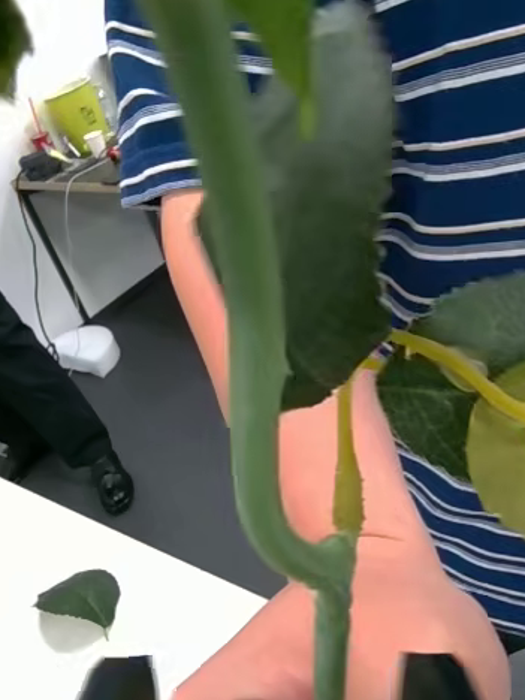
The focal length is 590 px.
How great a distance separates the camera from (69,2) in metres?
2.24

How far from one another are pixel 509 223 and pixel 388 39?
113 mm

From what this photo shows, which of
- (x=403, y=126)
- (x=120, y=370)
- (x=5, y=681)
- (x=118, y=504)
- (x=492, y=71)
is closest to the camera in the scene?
(x=492, y=71)

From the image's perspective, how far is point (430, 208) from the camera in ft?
1.06

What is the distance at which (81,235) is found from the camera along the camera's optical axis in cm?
253.3

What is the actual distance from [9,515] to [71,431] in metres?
0.89

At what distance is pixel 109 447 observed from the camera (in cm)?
171.0

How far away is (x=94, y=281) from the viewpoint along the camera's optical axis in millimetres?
2640

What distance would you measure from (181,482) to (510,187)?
5.183ft

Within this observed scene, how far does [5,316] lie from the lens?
4.611 ft

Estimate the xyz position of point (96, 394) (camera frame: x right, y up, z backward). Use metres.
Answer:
(-0.629, -0.169, -2.226)

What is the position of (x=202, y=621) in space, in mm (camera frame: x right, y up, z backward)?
(-57, -259, -545)

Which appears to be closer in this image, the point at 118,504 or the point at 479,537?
the point at 479,537

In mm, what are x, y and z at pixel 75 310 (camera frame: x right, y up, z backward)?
(-817, 171, -2585)

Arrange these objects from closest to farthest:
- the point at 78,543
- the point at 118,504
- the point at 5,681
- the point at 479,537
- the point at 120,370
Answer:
the point at 479,537 < the point at 5,681 < the point at 78,543 < the point at 118,504 < the point at 120,370

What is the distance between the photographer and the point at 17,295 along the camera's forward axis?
2.36 meters

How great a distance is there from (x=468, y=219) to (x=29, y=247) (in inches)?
91.02

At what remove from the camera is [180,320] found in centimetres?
251.7

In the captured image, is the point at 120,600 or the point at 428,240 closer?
the point at 428,240

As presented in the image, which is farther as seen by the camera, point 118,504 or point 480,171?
point 118,504

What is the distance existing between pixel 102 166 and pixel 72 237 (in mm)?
515

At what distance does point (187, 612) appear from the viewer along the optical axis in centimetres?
55.7

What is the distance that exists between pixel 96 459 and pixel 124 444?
271 mm
